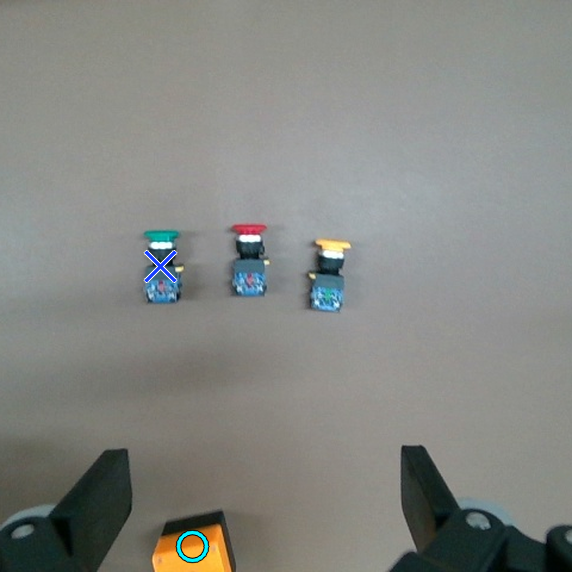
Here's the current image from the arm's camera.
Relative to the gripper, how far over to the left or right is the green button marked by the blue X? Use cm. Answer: My estimate is 13.2 cm left.
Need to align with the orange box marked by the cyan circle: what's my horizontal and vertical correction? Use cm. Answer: 9.8 cm left and 25.4 cm down should do it.
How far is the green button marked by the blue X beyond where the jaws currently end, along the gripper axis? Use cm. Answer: 34.0 cm forward.
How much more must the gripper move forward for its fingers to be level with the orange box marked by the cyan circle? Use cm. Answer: Estimated 30.1 cm.
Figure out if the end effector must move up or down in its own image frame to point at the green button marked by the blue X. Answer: In the picture, up.
